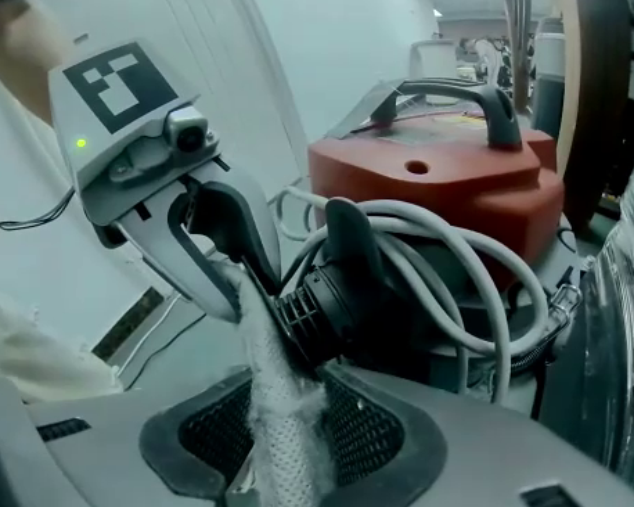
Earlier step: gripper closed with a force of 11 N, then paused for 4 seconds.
What's the front-to-back distance from pixel <194, 169> to pixel <215, 363>, relative to the camera? Reply in plain English. -> Pixel <215, 363> sits deeper in the scene than pixel <194, 169>, by 378 millimeters.
Which sits in front relative to the camera, the black ribbed fitting at <314, 309> or pixel <440, 227>? Reply in plain English. -> Between the black ribbed fitting at <314, 309> and pixel <440, 227>, the lens is nearest to pixel <440, 227>.
What's the distance to pixel <251, 209> from the camera position? Reply in plain English. -> Pixel <251, 209> is at a depth of 146 millimeters.
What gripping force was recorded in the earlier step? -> The recorded gripping force was 11 N.
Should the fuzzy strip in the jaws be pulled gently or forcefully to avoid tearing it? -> Gently
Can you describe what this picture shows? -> A gripper with a square black-and-white marker is holding a fuzzy, pale strip of material over a dark mesh-lined opening, with a red machine and a coiled cable behind it.
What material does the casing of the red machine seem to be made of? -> Plastic
Check if pixel <269, 220> is closer to camera than pixel <483, 222>. Reply YES or NO. -> NO.
